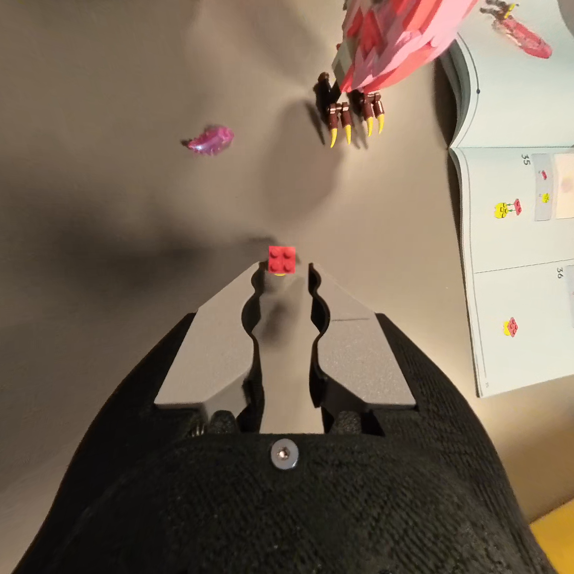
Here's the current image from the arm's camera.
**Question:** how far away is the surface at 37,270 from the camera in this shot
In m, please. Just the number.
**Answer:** 0.131

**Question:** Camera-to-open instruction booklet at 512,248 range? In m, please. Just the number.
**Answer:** 0.194

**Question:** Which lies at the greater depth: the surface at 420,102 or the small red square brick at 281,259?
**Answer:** surface at 420,102

